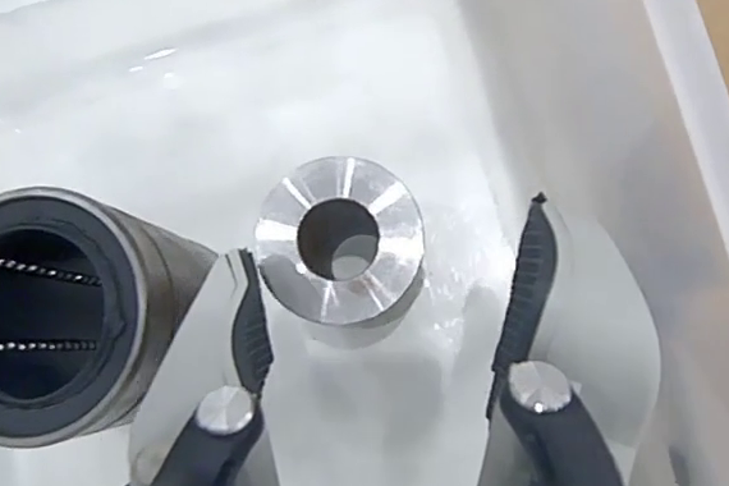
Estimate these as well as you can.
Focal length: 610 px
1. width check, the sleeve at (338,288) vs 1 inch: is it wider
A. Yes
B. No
A
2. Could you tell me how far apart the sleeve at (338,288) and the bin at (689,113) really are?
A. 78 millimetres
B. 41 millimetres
A
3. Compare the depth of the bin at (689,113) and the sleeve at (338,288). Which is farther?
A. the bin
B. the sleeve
B
